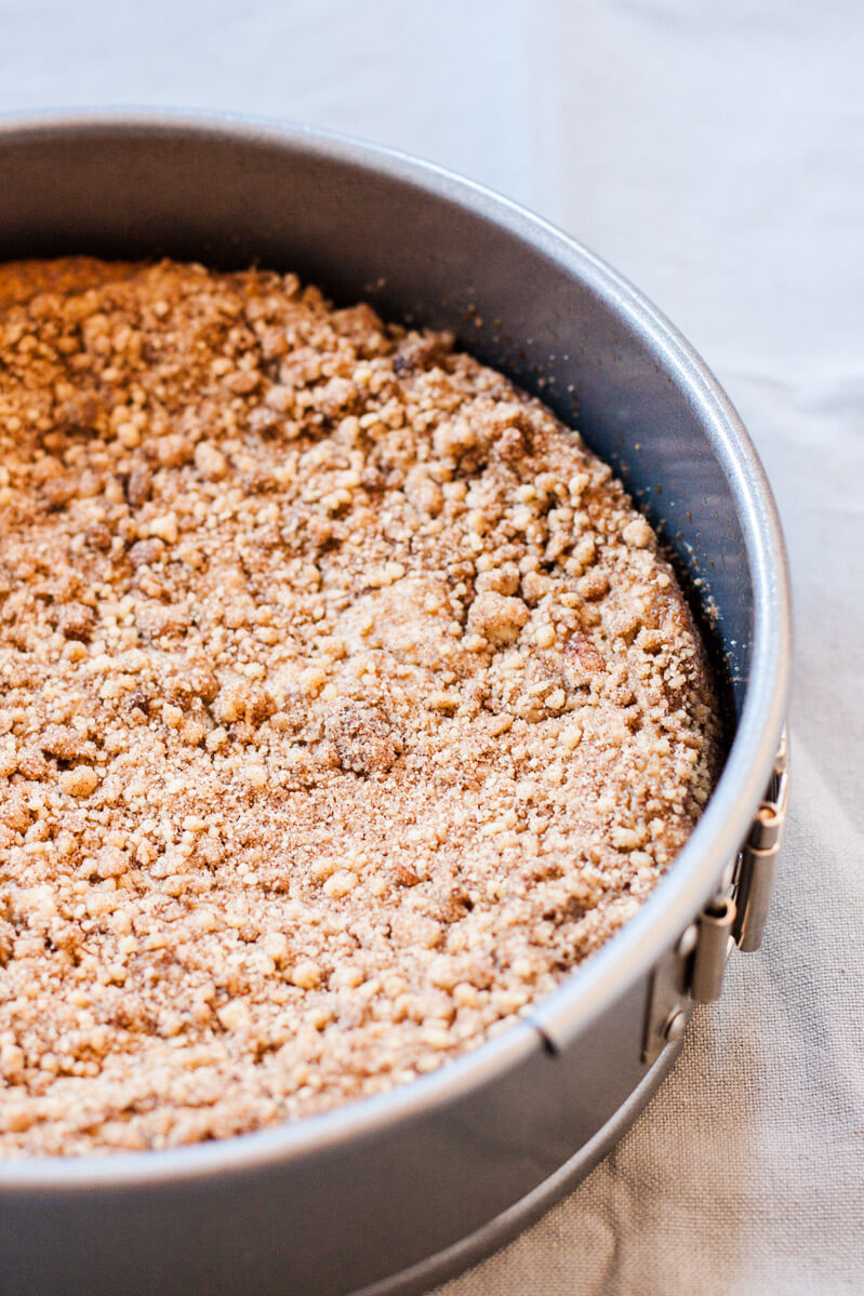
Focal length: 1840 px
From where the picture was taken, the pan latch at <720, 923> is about 0.270m away.
